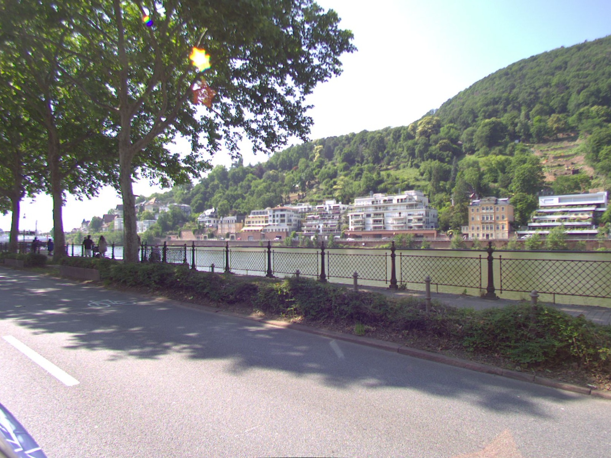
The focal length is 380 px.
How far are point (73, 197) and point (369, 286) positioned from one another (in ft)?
125

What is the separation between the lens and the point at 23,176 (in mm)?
36980

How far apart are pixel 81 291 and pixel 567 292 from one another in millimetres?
12686

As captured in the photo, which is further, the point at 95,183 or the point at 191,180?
the point at 95,183

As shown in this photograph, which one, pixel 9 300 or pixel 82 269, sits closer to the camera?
pixel 9 300

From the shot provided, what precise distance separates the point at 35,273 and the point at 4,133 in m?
20.9

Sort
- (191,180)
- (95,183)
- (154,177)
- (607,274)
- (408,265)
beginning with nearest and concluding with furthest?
1. (607,274)
2. (408,265)
3. (191,180)
4. (154,177)
5. (95,183)

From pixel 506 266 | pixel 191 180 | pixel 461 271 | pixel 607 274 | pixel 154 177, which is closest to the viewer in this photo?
pixel 607 274

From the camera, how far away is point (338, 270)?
11618mm

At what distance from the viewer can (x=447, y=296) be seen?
9180 millimetres

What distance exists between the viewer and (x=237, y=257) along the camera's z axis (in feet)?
48.6

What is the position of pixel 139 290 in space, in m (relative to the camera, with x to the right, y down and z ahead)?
(-4.85, 1.76, 11.16)

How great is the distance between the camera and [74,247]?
32061 millimetres

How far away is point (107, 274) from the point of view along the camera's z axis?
13.1 metres

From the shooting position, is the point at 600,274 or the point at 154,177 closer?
the point at 600,274

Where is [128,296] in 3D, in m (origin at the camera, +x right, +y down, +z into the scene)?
(-4.92, 1.83, 10.59)

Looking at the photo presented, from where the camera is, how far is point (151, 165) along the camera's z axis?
29327 millimetres

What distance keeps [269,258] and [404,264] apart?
520cm

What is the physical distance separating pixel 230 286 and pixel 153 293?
122 inches

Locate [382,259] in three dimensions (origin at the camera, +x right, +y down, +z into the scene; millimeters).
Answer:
(2136, 813, 10572)

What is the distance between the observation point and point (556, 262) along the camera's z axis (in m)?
7.92

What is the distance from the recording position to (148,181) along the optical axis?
3034 cm

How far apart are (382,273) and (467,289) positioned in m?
2.24
